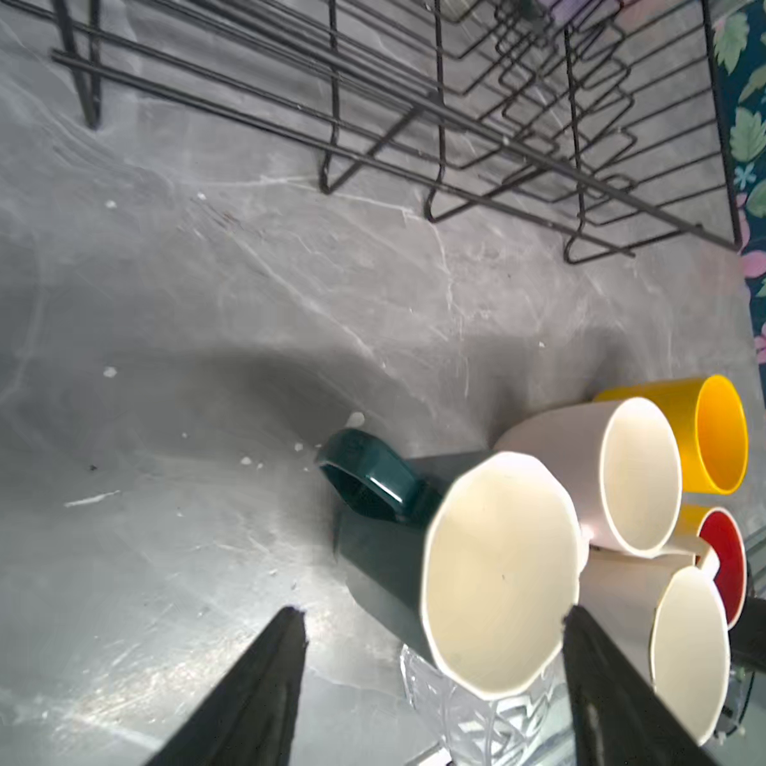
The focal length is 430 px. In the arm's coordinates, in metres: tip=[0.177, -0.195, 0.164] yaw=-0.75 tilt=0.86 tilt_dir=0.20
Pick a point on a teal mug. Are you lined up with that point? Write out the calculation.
Teal mug: at (420, 528)
Going straight down, the gripper lands at: (260, 547)
Error right in the picture: about 0.029 m
Error up in the picture: about 0.016 m
Picture right, in the arm's axes = (cos(yaw), sin(yaw)) = (cos(-0.75), sin(-0.75)) = (0.732, -0.682)
Picture up, in the arm's axes = (-sin(yaw), cos(yaw)) = (0.682, 0.732)
Move = error right * picture right + error up * picture up = 0.029 * (0.732, -0.682) + 0.016 * (0.682, 0.732) = (0.032, -0.008) m
Goal = tip + move = (0.177, -0.195) + (0.032, -0.008) = (0.209, -0.203) m
Distance to move = sqrt(0.032^2 + (-0.008)^2) = 0.033 m
Lined up (within 0.02 m)? 0.033 >= 0.02, so no
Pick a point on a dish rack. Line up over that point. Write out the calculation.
Dish rack: at (488, 99)
Going straight down, the gripper lands at: (260, 547)
Error right in the picture: about 0.152 m
Error up in the picture: about 0.318 m
Picture right, in the arm's axes = (cos(yaw), sin(yaw)) = (cos(-0.75), sin(-0.75)) = (0.732, -0.682)
Picture up, in the arm's axes = (-sin(yaw), cos(yaw)) = (0.682, 0.732)
Move = error right * picture right + error up * picture up = 0.152 * (0.732, -0.682) + 0.318 * (0.682, 0.732) = (0.328, 0.129) m
Goal = tip + move = (0.177, -0.195) + (0.328, 0.129) = (0.505, -0.066) m
Distance to move = sqrt(0.328^2 + 0.129^2) = 0.352 m
Already lined up (within 0.02 m)? 0.352 >= 0.02, so no
